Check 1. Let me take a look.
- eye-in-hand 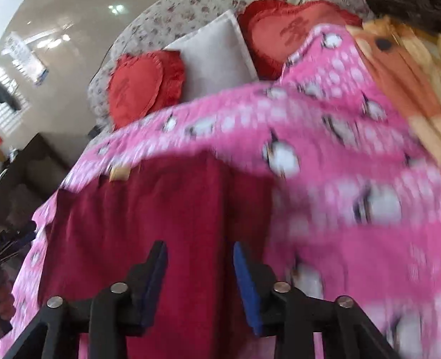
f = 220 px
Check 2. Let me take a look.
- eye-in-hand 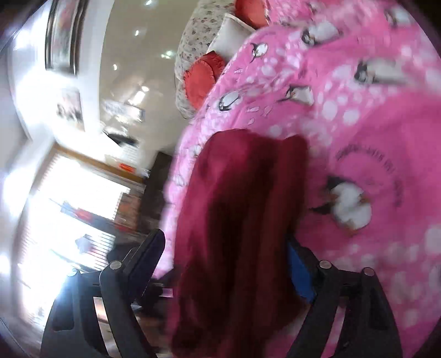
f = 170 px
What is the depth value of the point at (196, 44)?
Approx. 70.2 cm.
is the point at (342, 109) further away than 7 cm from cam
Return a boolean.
True
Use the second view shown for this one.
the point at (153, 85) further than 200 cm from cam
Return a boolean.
False
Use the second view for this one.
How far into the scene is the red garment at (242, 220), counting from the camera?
Approx. 11.6 cm.
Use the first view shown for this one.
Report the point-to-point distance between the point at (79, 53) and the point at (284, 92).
Approx. 134.6 cm.
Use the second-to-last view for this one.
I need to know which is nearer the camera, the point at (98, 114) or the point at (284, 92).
The point at (284, 92).
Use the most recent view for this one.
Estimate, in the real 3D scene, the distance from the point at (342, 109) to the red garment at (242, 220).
Approx. 11.2 cm.
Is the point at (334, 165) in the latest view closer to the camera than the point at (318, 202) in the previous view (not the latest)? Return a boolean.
True
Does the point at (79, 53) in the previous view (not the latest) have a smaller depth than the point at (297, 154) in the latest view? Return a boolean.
False
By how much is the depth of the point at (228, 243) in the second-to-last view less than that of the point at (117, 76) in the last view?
99.5 cm.
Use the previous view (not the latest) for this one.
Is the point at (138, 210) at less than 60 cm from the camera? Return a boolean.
True
